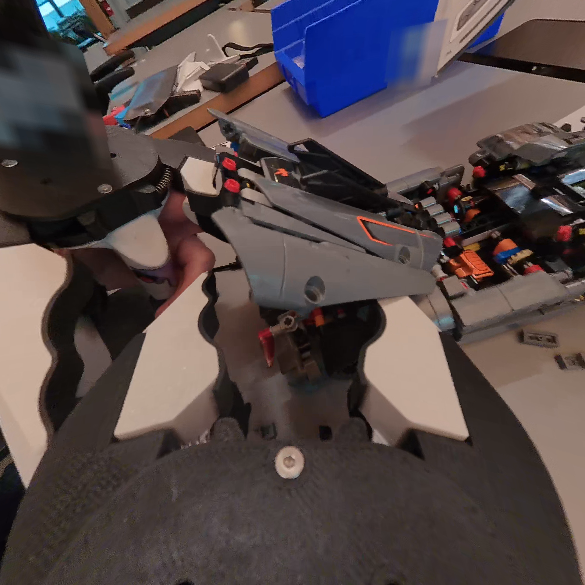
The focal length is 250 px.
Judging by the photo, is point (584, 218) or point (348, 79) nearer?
point (584, 218)

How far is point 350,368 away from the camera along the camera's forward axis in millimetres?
165

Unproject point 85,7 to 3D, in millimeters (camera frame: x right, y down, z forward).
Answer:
(-2508, -3450, 2974)

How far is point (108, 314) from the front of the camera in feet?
0.845

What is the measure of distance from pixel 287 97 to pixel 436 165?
0.348m

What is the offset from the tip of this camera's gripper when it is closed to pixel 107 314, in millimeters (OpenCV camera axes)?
(-195, 38, 106)

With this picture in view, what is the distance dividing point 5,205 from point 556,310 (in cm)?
29.0

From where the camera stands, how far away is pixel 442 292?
13.4 cm

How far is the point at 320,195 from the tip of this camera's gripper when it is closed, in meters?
0.052

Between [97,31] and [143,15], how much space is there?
2836 millimetres

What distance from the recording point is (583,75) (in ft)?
0.864

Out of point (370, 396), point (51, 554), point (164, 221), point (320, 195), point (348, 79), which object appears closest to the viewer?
point (51, 554)

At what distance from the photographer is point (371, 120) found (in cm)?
33.5

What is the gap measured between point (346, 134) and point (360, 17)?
0.389ft

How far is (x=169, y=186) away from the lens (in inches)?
5.46

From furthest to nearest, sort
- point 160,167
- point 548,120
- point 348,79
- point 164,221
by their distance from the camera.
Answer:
point 348,79 > point 548,120 > point 164,221 > point 160,167

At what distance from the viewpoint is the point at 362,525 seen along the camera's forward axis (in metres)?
0.042

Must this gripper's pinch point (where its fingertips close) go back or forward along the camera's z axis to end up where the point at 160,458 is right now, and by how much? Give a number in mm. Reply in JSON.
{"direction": "back", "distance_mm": 99}

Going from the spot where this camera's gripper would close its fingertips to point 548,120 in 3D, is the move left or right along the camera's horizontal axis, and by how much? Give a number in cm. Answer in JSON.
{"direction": "right", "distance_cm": 24.9}

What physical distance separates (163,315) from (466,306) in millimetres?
142

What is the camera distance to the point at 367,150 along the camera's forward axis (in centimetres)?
30.4

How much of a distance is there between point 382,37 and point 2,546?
2.126ft

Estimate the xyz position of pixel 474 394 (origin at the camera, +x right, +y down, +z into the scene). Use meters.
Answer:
(0.050, 0.028, 0.067)

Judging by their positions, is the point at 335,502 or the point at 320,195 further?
the point at 320,195

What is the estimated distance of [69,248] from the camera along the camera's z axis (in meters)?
0.120

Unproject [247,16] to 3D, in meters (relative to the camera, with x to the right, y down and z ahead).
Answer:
(-0.156, -0.953, 0.847)
